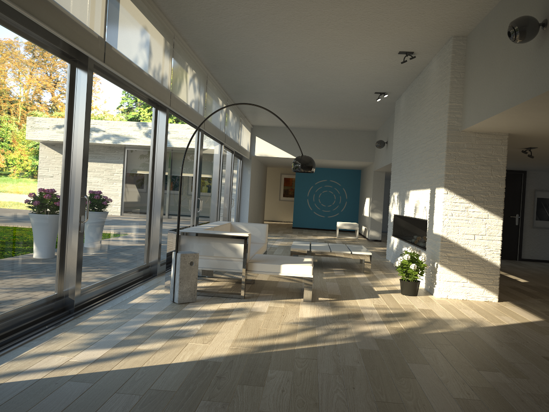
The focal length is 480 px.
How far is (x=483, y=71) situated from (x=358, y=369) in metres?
3.44

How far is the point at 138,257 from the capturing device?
554cm

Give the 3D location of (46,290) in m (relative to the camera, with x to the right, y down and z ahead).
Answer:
(-1.81, 0.72, 3.78)

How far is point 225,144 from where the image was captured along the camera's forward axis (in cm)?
969

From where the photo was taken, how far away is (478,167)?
5503 millimetres

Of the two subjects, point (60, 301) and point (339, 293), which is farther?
point (339, 293)

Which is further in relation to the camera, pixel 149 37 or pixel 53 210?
pixel 149 37

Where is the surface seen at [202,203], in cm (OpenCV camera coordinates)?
(-125, 5, 823)

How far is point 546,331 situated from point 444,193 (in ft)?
6.05

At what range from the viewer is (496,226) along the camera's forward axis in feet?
18.0

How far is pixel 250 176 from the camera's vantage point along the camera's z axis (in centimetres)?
1348

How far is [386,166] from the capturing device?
1137 cm

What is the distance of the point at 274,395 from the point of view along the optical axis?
2534mm

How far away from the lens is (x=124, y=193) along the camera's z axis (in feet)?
16.4

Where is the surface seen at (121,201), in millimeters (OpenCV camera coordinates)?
(-1590, 22, 4954)

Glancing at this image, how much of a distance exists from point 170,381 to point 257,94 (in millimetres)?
7319

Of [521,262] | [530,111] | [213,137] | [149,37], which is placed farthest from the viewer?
[521,262]

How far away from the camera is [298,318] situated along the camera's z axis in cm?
421

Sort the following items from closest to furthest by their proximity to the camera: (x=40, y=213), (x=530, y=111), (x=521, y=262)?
1. (x=40, y=213)
2. (x=530, y=111)
3. (x=521, y=262)

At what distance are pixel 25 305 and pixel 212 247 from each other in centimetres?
191

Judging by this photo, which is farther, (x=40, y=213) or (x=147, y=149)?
(x=147, y=149)

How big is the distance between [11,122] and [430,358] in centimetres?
330

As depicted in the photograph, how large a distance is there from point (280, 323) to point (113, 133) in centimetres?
243
